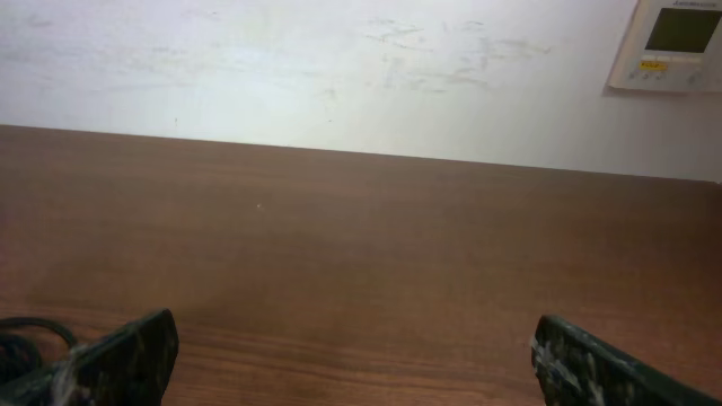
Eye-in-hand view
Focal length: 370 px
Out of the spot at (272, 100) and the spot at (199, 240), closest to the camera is the spot at (199, 240).
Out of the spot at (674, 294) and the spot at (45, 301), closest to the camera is the spot at (45, 301).
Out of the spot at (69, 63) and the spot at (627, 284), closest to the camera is the spot at (627, 284).
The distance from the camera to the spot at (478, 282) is 0.362 m.
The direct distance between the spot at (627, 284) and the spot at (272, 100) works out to 0.531 m.
